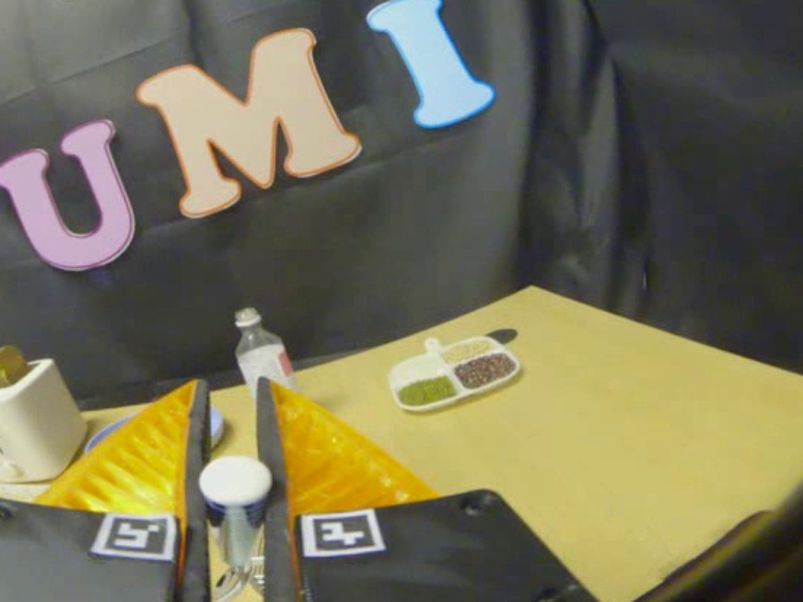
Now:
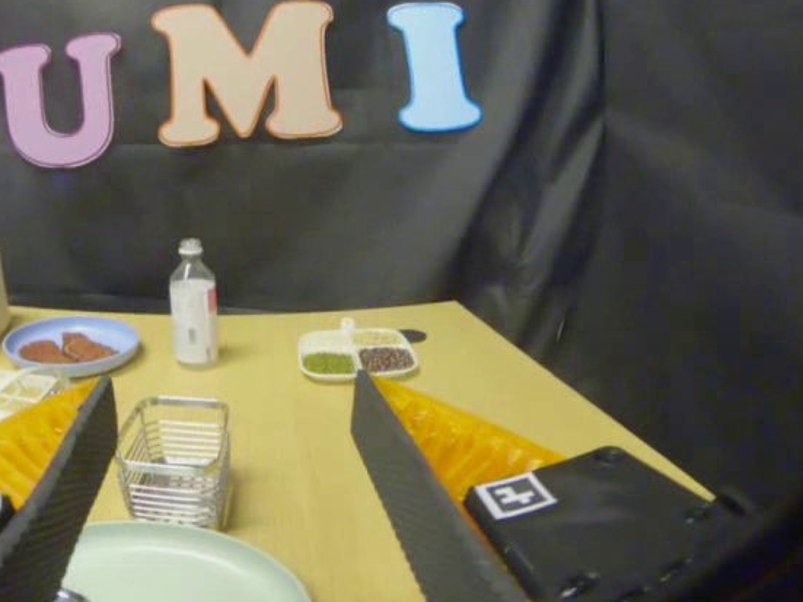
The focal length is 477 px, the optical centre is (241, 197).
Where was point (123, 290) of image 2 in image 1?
[193, 370]
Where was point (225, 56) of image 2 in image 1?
[221, 111]
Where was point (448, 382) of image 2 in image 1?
[553, 373]
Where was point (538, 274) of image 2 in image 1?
[605, 231]
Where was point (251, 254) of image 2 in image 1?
[311, 302]
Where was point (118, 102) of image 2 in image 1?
[131, 188]
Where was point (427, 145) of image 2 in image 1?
[451, 138]
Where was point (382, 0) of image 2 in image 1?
[357, 8]
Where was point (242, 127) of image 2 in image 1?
[262, 178]
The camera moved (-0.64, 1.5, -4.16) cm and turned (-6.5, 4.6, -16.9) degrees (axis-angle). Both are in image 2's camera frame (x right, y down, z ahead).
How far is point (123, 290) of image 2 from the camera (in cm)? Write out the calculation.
In image 1: (193, 370)
Lens distortion: too large to triangulate
Depth ≈ 101.4 cm
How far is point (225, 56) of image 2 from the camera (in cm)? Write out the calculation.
In image 1: (221, 111)
Lens distortion: too large to triangulate
Depth ≈ 94.1 cm
